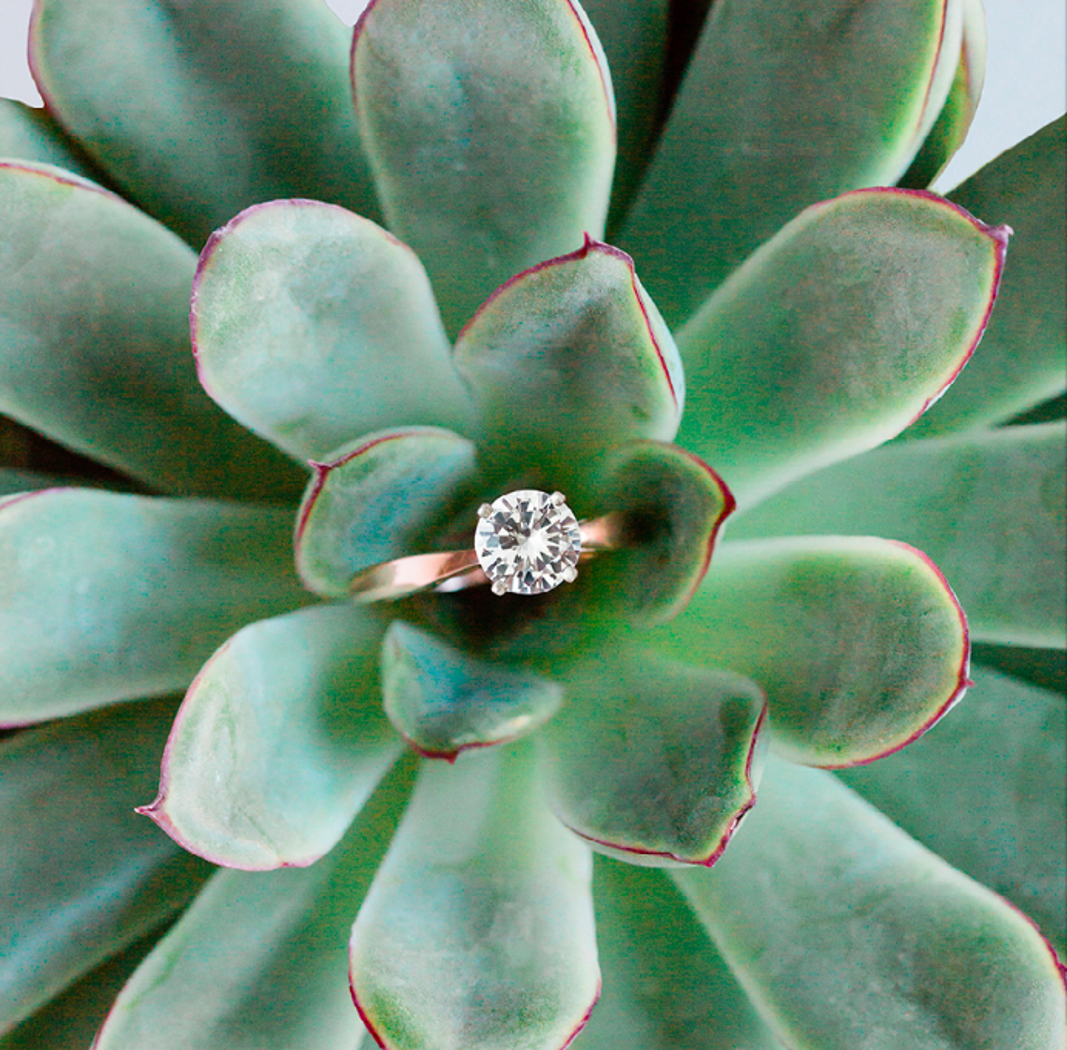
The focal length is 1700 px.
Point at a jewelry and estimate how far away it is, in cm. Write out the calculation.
Position in the image: (500, 551)
Opposite edges: (349, 591), (620, 520)
Size in pixels = √((620 - 349)² + (591 - 520)²) = 280 px
Actual size ≈ 1.9 cm
Distance from the camera = focal length × actual size / size in pixels = 1700 × 1.9 / 280 = 11.5 cm
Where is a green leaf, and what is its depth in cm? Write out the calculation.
Position in the image: (836, 335)
Opposite edges: (697, 452), (975, 221)
Size in pixels = √((975 - 697)² + (452 - 221)²) = 361 px
Actual size ≈ 2.2 cm
Distance from the camera = focal length × actual size / size in pixels = 1700 × 2.2 / 361 = 10.4 cm
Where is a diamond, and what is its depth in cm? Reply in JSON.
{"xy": [528, 541], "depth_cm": 11.1}
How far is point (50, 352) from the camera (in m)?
0.110
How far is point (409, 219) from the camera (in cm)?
11.3
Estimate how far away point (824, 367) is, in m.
0.105
